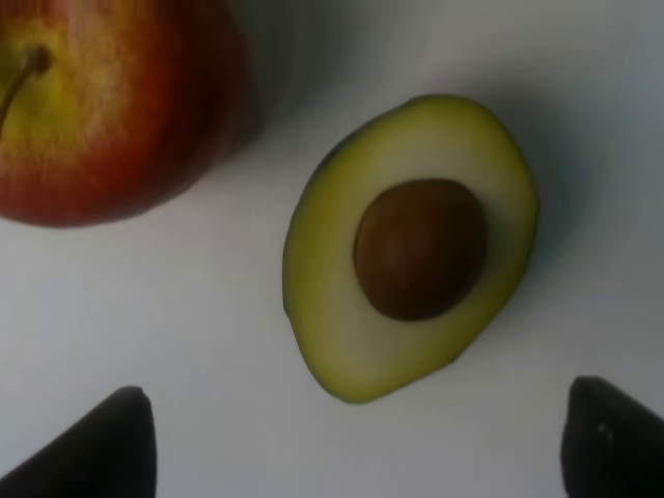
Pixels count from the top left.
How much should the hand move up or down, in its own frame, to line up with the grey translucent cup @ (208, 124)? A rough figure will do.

not in view

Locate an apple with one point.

(109, 103)

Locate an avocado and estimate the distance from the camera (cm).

(415, 244), 15 centimetres

